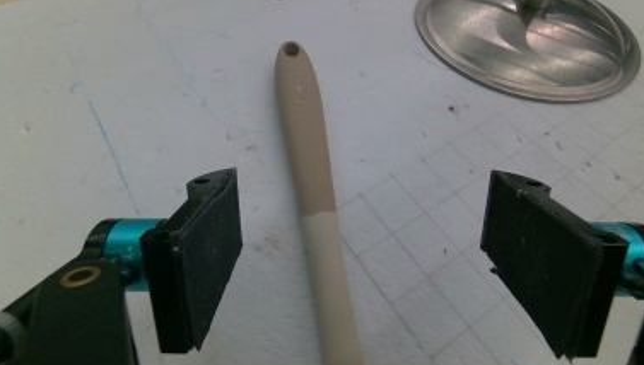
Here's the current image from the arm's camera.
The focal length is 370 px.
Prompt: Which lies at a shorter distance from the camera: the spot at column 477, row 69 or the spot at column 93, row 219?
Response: spot at column 93, row 219

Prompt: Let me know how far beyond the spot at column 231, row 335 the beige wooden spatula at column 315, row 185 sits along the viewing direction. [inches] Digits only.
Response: 1.1

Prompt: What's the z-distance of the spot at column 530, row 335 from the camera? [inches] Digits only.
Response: 5.6

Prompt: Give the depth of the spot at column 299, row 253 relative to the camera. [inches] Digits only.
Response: 6.3

